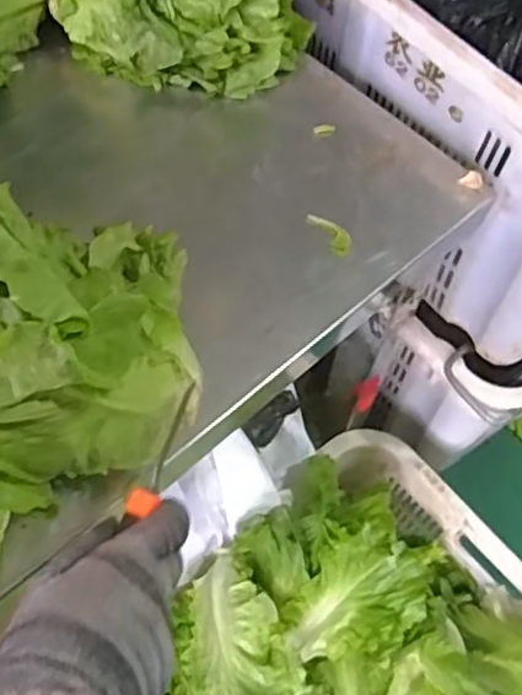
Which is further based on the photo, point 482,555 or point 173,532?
point 482,555

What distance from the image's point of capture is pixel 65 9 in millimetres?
638

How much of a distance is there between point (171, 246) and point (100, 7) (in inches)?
10.79

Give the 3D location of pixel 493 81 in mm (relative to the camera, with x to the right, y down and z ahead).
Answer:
(195, -223, 611)

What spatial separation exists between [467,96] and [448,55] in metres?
0.039

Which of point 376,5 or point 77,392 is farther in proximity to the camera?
point 376,5

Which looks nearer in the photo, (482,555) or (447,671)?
(447,671)

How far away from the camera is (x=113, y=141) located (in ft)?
2.054

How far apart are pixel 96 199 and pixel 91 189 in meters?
0.011

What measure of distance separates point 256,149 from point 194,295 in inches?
5.99

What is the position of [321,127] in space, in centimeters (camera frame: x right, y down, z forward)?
(5.3, -19.6, 64.5)

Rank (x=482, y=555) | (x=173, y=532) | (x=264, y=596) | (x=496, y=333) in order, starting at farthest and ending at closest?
(x=482, y=555) → (x=496, y=333) → (x=264, y=596) → (x=173, y=532)

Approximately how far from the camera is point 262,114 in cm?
65.2

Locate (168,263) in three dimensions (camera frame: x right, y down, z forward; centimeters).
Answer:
(-6.3, -5.7, 49.8)

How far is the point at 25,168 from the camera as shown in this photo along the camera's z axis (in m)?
0.607

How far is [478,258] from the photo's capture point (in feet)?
2.504

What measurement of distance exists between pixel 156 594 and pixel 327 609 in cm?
42.3

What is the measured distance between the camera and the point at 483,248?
0.749m

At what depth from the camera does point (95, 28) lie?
0.641m

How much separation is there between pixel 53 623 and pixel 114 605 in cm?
2.8

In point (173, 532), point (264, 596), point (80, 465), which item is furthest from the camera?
point (264, 596)

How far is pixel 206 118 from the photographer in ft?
2.143

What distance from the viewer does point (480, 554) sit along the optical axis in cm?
96.8
